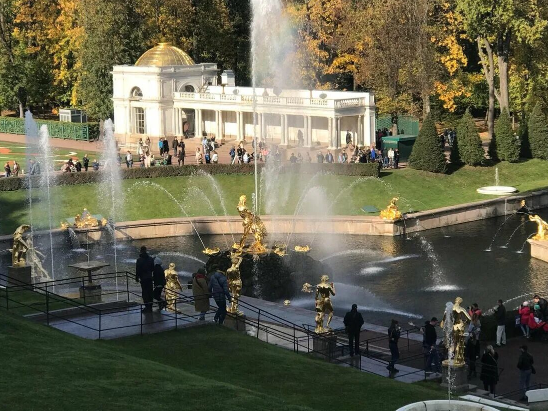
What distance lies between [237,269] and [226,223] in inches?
907

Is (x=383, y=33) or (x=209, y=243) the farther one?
(x=383, y=33)

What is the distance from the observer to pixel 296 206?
5844cm

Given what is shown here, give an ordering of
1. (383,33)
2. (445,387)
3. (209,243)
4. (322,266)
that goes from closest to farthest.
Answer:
(445,387)
(322,266)
(209,243)
(383,33)

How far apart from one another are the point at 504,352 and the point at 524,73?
51610 mm

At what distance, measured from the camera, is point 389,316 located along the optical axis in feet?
126

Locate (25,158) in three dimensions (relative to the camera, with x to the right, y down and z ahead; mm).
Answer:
(-17796, -3366, 74137)

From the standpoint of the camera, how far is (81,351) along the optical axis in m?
23.4

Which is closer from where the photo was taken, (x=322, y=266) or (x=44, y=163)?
(x=322, y=266)

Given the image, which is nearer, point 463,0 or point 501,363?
point 501,363

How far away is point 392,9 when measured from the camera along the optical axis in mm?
77053

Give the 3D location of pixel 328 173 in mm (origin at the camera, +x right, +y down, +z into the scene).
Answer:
(3337, -1929, 63372)

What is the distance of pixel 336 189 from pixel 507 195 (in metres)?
10.3

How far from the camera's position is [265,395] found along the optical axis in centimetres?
2133

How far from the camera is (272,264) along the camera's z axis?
41.9 metres

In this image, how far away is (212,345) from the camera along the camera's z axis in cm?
2666

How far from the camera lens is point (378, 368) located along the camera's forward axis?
28.5 m

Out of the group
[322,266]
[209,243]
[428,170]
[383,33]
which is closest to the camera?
[322,266]

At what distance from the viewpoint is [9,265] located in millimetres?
46290

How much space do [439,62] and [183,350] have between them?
57809 mm

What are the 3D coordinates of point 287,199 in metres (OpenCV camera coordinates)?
(0.78, -0.35, 59.75)

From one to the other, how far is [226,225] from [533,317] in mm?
25338

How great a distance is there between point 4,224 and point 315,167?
19290 mm
